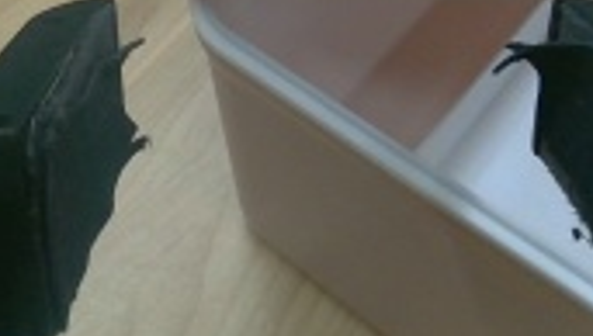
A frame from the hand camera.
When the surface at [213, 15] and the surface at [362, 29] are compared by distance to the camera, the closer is the surface at [213, 15].
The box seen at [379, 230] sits 20 cm from the camera.
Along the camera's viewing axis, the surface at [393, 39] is 22 cm out.
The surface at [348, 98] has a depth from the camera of 21 cm.
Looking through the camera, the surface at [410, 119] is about 20 cm away.
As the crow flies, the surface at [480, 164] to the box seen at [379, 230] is 3 cm.
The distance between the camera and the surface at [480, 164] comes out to 19 cm.
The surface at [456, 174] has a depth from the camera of 19 cm.
